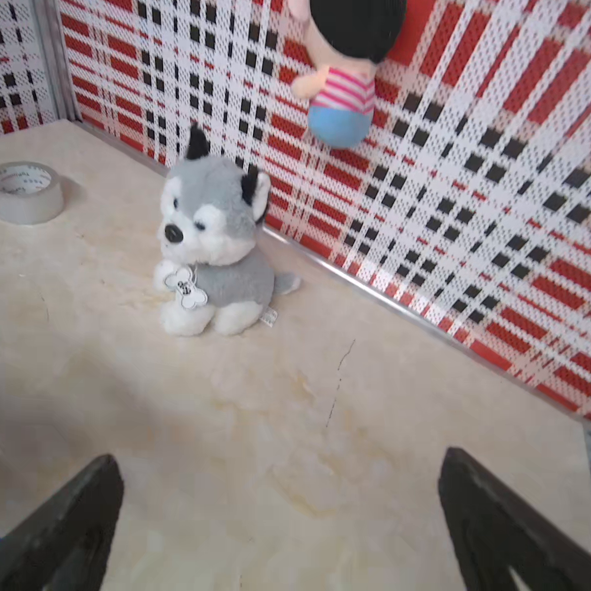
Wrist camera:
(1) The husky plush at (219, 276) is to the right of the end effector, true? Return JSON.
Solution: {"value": false}
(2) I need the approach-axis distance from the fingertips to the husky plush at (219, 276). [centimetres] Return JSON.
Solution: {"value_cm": 29.5}
